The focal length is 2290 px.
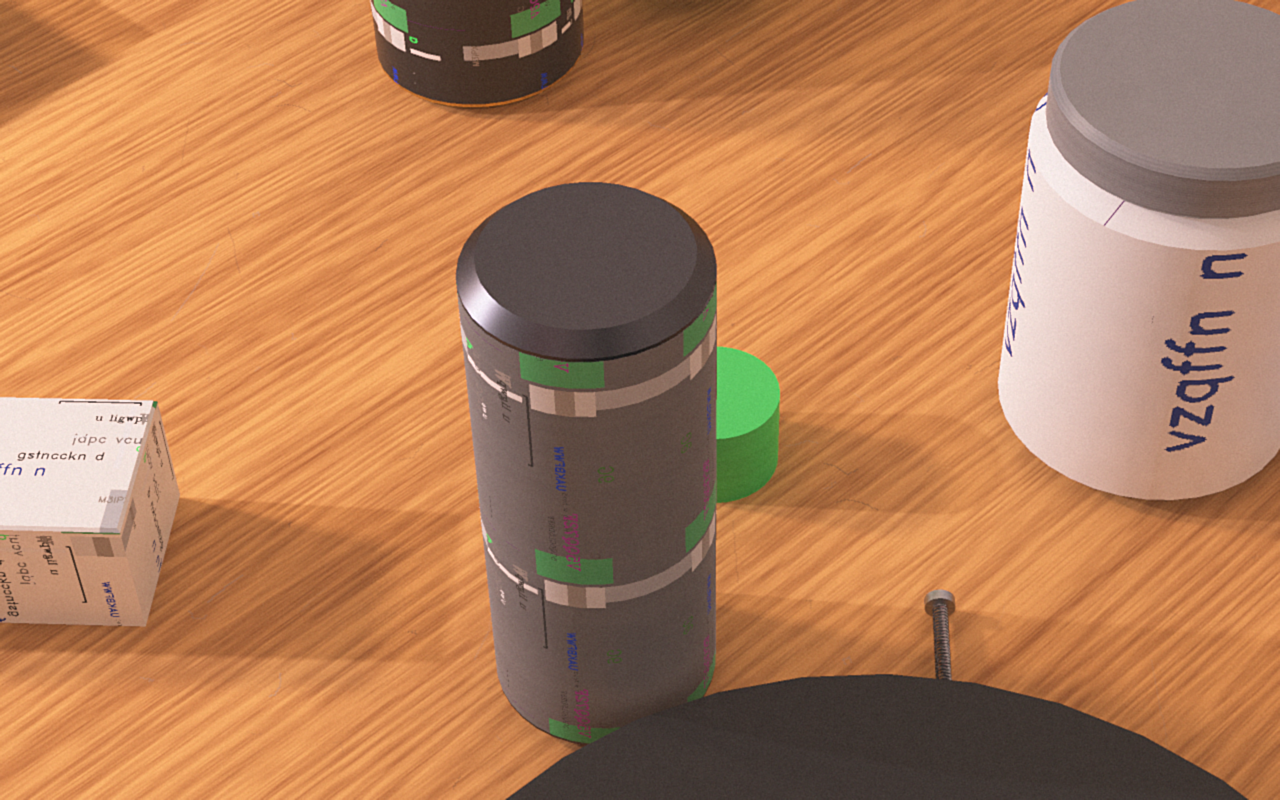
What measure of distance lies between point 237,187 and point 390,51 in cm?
6.5

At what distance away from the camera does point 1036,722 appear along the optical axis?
51.9 cm

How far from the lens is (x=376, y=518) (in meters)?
0.592

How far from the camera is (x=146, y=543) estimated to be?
0.566m

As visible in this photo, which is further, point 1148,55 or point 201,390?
point 201,390

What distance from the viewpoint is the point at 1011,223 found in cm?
66.8

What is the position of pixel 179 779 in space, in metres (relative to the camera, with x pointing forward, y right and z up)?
(0.535, -0.108, -0.089)

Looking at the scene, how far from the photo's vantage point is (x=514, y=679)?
1.746 feet

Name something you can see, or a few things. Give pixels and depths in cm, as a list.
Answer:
- can (594, 451): 46.3 cm

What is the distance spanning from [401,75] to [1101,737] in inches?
12.50

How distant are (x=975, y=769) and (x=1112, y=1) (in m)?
0.323

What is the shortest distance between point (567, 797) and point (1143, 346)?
6.87 inches

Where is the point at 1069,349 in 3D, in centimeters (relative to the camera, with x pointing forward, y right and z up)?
(56.1, 10.5, 1.2)

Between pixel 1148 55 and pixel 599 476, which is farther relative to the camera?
pixel 1148 55

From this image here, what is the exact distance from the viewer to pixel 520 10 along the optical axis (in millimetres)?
686

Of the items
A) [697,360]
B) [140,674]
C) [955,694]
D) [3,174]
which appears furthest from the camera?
[3,174]

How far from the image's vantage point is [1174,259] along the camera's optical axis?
52.6 cm

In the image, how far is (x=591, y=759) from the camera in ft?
1.683
